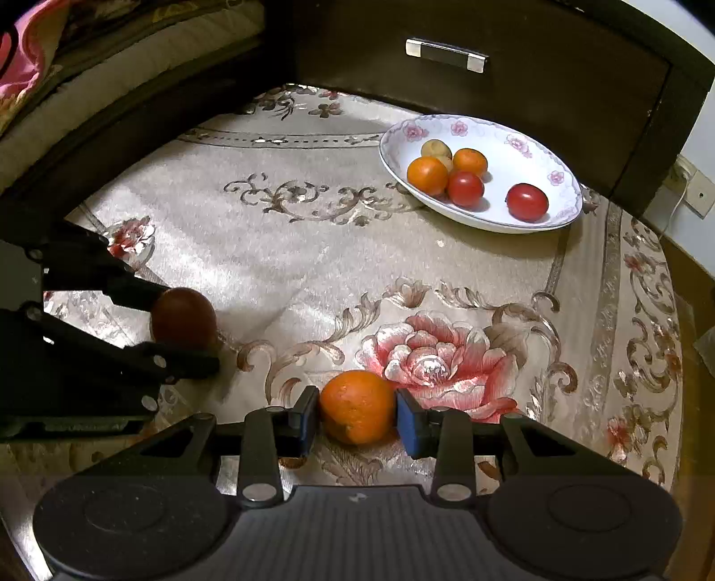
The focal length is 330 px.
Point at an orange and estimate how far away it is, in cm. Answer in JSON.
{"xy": [356, 400], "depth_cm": 12.3}
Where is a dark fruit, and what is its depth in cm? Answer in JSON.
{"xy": [182, 315], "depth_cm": 15.1}
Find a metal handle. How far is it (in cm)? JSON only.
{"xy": [415, 47], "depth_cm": 26.3}
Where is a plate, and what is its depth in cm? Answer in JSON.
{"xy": [517, 158], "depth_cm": 27.6}
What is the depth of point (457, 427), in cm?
8.5
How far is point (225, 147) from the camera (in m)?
0.303
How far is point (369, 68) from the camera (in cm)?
32.7
